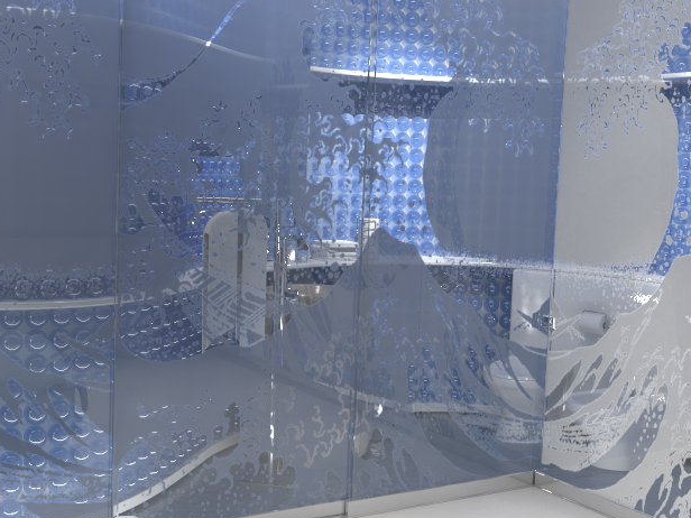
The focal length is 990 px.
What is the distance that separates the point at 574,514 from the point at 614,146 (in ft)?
5.22

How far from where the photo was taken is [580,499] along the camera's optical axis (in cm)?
452

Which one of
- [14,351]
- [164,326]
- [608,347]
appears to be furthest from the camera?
[608,347]

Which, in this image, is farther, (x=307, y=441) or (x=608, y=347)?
(x=608, y=347)

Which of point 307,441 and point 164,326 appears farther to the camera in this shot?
point 307,441

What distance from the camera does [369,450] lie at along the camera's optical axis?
166 inches

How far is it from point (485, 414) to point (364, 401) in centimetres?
68

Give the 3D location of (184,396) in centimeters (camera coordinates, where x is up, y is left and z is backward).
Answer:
(-52, 61, -373)

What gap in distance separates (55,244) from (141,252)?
0.32m

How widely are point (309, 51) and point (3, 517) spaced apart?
2074 mm

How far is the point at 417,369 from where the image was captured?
170 inches

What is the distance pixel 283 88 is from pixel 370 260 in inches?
31.5

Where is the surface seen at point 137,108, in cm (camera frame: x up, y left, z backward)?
(54, 74, -351)

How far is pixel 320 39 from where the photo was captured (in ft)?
12.8

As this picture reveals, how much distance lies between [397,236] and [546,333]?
3.26 ft

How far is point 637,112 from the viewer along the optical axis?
4.23 m

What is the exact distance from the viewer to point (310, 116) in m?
3.92

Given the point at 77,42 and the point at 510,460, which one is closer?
the point at 77,42

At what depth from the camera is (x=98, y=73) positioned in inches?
136

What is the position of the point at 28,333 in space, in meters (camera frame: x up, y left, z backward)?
(-0.26, 1.10, -3.39)

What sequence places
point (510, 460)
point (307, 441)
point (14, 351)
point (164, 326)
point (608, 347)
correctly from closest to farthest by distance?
point (14, 351) → point (164, 326) → point (307, 441) → point (608, 347) → point (510, 460)

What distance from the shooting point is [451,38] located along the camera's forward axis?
4233mm

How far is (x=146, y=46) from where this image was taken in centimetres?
351
